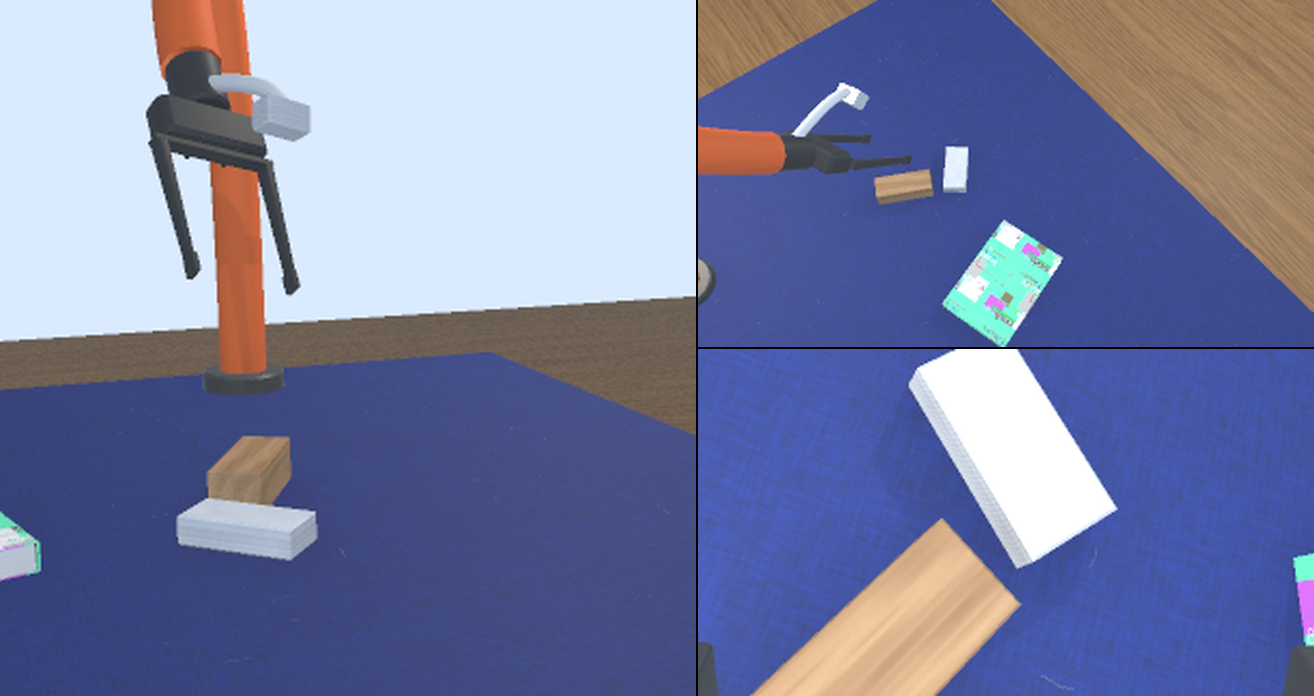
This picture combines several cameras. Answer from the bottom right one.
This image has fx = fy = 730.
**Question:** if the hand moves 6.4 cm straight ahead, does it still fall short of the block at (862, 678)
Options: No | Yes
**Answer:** Yes

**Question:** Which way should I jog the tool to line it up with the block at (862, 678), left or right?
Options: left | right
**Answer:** left

